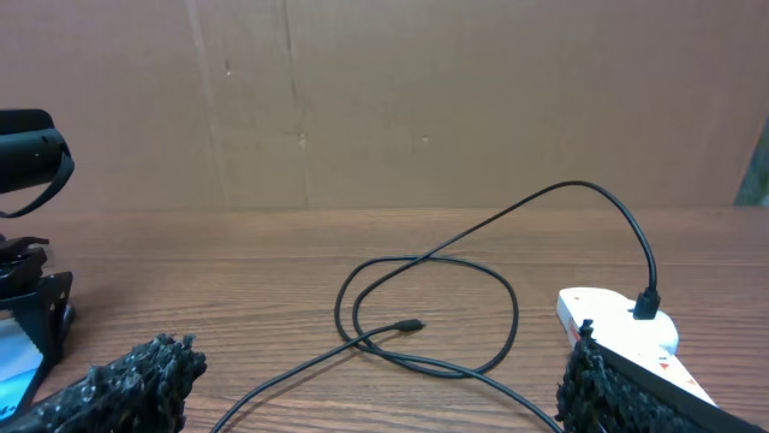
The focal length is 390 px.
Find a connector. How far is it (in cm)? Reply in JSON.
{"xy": [647, 304], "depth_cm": 28.2}
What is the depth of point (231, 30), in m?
0.561
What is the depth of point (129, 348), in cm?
37.1
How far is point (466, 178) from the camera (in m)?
0.615
